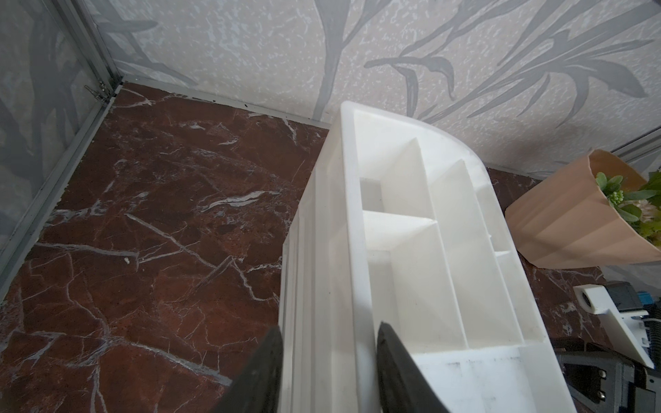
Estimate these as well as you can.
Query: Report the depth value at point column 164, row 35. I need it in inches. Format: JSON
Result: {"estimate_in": 15.0}
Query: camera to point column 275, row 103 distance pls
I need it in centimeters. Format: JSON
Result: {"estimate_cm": 49.6}
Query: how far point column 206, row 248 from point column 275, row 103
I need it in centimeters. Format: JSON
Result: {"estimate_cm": 31.4}
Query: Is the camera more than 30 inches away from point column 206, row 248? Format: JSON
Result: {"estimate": false}
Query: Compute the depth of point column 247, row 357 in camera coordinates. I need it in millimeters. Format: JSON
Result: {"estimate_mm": 294}
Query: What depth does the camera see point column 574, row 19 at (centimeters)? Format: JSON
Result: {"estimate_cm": 37.6}
